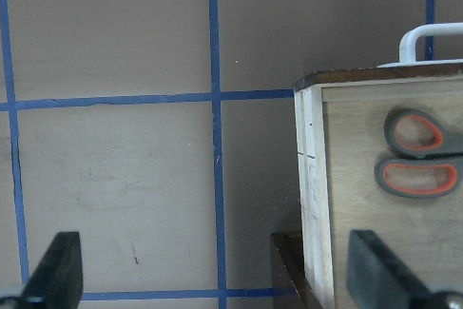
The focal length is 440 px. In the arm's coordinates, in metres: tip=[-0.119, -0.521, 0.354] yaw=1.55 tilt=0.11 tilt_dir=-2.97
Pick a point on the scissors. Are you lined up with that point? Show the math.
Scissors: at (442, 159)
Where the gripper would land: (206, 129)
Offset right in the image ≈ 0.202 m
Offset up in the image ≈ -0.016 m
Image right, in the arm's axes = (cos(yaw), sin(yaw)) = (cos(1.55), sin(1.55)) = (0.021, 1.000)
Image up, in the arm's axes = (-sin(yaw), cos(yaw)) = (-1.000, 0.021)
Move = offset right × image right + offset up × image up = 0.202 × (0.021, 1.000) + (-0.016) × (-1.000, 0.021) = (0.020, 0.202) m
Target = tip + move = (-0.119, -0.521) + (0.020, 0.202) = (-0.099, -0.319) m
Length of the move = √(0.020² + 0.202²) = 0.203 m
Lined up (within 0.02 m)? 0.203 ≥ 0.02, so no
